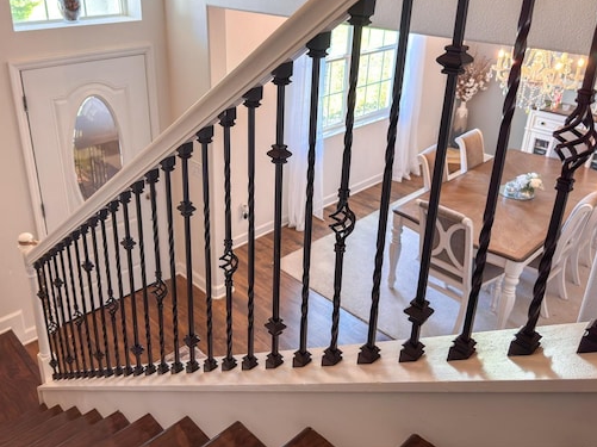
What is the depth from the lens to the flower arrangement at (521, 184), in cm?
386.4
